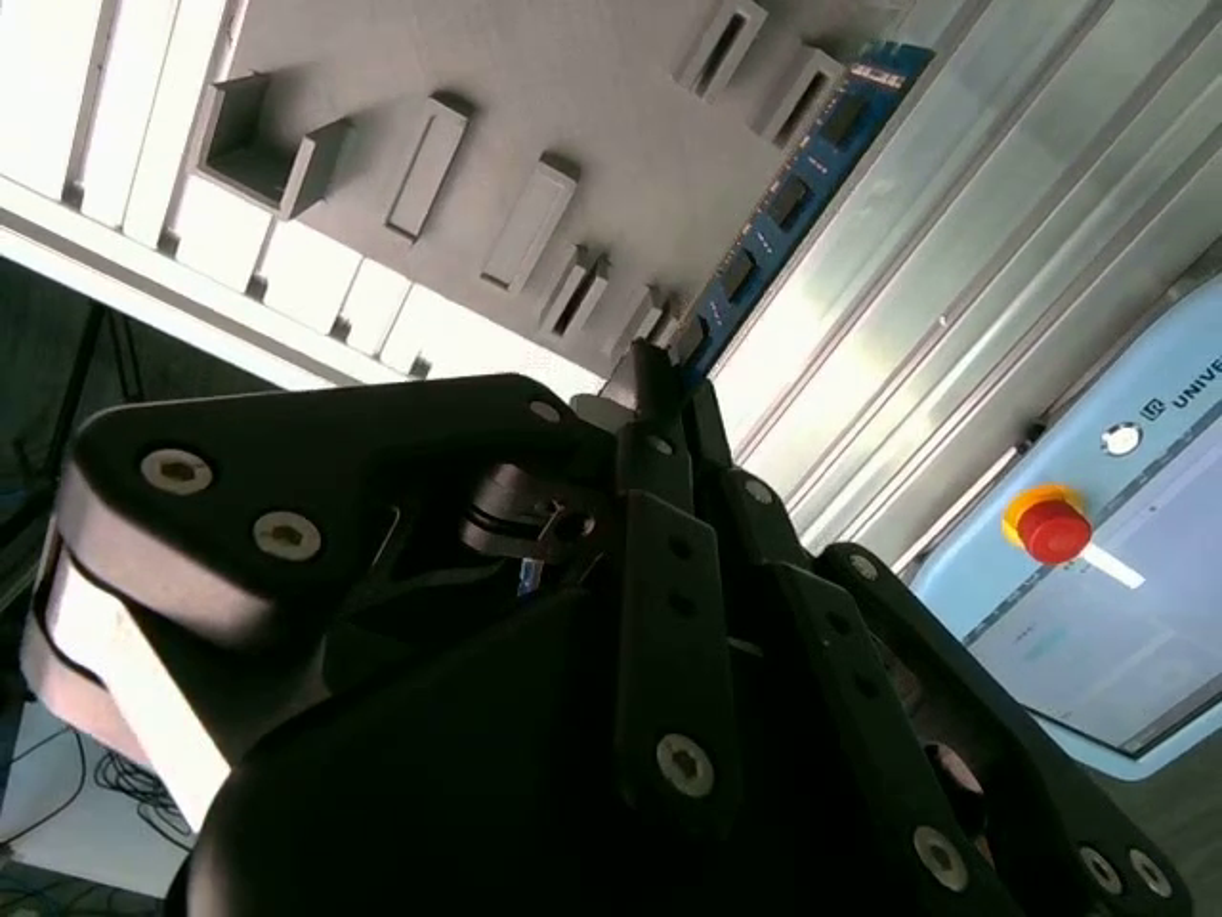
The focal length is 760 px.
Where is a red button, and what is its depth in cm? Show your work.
Location: (1054, 533)
Edges: (1030, 509), (1076, 554)
Apparent size = √((1076 - 1030)² + (554 - 509)²) = 64 px
Real size ≈ 2.9 cm
Depth = focal length · real size / apparent size = 760 · 2.9 / 64 = 34.4 cm
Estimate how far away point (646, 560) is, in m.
0.091
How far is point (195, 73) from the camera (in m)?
0.291
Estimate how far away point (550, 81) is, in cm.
28.7
